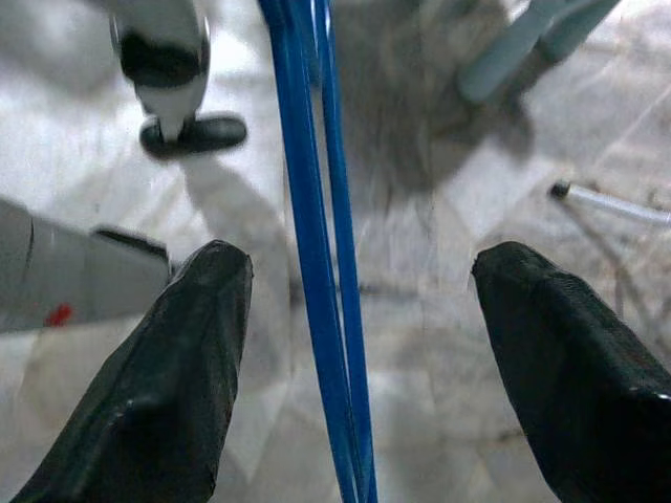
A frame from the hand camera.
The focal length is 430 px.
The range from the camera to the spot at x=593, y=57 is 95.6 centimeters.
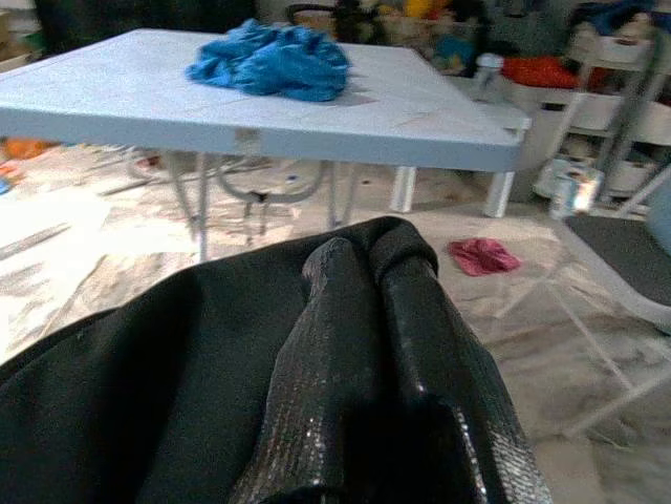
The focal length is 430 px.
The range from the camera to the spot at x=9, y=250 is 139.4 centimeters.
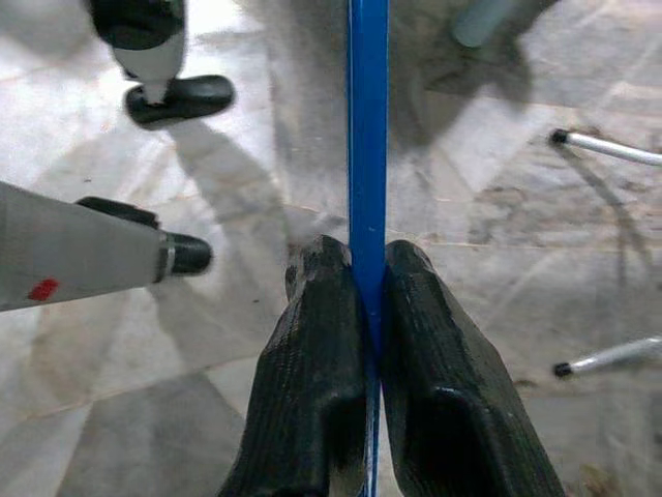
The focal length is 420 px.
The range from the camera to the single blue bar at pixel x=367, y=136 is 7.7 centimeters.
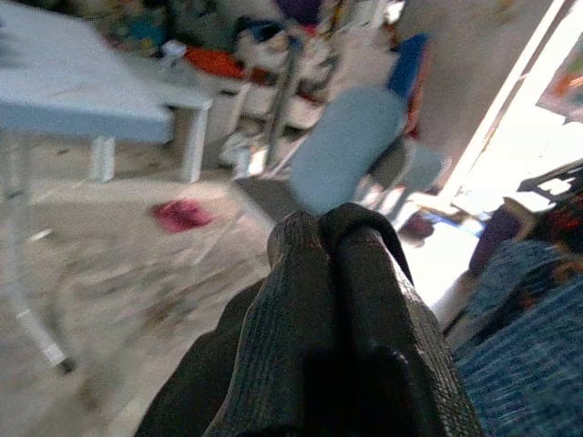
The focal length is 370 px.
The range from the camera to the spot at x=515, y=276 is 74.2 centimeters.
